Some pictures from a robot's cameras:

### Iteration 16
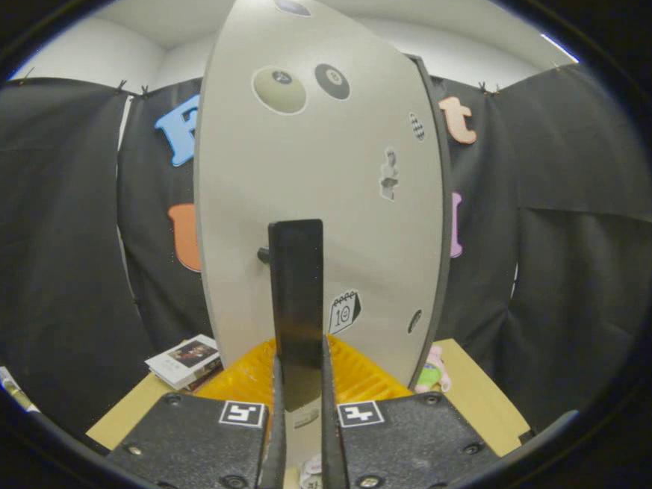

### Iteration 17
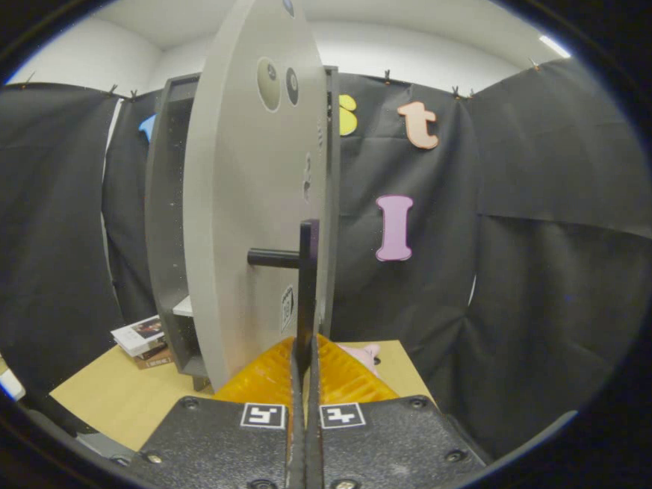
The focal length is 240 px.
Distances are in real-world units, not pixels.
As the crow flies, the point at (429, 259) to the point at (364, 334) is 26.3 cm.
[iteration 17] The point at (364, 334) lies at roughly 57.2 cm from the camera.
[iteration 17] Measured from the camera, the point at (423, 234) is 54.2 cm away.
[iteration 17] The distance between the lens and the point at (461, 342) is 55.8 cm.
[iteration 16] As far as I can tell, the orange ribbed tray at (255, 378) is 8.8 cm from the camera.
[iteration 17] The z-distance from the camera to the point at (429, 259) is 55.1 cm.
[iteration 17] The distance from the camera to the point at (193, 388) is 25.1 cm.
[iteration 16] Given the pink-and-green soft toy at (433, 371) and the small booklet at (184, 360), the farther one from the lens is the pink-and-green soft toy.
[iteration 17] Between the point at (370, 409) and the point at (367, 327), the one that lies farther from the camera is the point at (367, 327).
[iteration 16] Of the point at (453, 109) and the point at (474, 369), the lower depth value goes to the point at (474, 369).
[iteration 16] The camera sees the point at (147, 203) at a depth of 82.3 cm.
